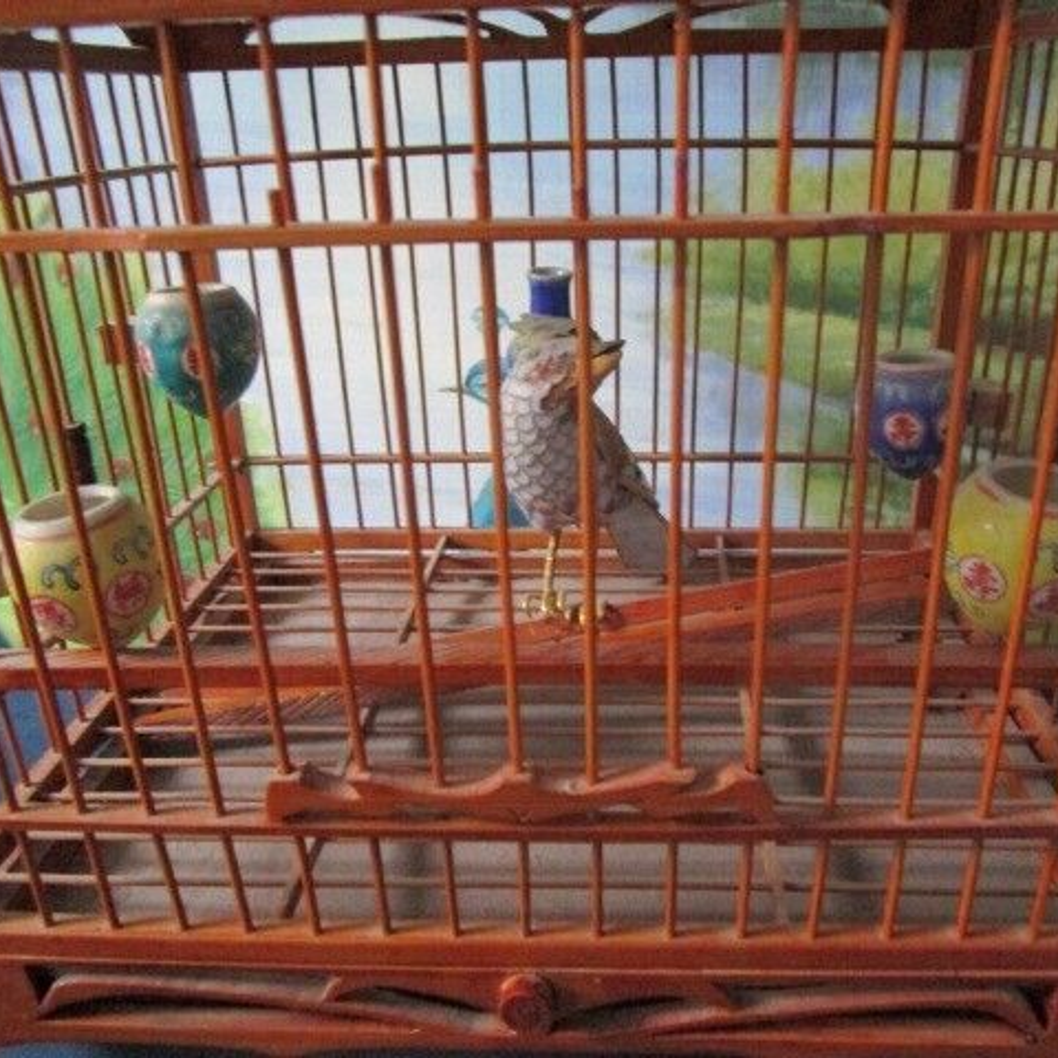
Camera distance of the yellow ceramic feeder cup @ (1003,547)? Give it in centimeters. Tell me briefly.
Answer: The yellow ceramic feeder cup @ (1003,547) sits 37.4 centimeters from the camera.
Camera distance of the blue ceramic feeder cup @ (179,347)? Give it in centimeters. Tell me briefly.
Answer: The blue ceramic feeder cup @ (179,347) sits 43.8 centimeters from the camera.
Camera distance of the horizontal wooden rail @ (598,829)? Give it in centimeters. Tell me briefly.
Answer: The horizontal wooden rail @ (598,829) sits 37.0 centimeters from the camera.
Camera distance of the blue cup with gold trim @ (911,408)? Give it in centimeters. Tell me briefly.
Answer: The blue cup with gold trim @ (911,408) sits 43.0 centimeters from the camera.
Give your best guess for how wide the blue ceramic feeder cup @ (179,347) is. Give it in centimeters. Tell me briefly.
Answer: Measured across, the blue ceramic feeder cup @ (179,347) comes to 4.0 centimeters.
